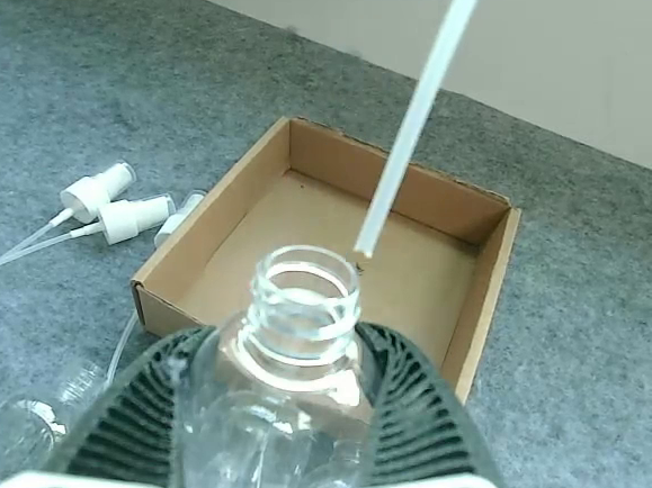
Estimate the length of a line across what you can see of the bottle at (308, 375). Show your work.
True size ≈ 3.8 cm
Endpoints: (186, 375), (375, 375)
Size in pixels = 375 - 186 = 189 px
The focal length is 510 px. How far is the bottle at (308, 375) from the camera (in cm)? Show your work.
Depth = focal length × true size / size in pixels = 510 × 3.8 / 189 = 10.3 cm
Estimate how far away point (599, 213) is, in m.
0.36
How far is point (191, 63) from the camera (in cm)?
41.8
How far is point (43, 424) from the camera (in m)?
0.22
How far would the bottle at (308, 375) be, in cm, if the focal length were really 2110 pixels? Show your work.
Depth = focal length × true size / size in pixels = 2110 × 3.8 / 189 = 42.4 cm
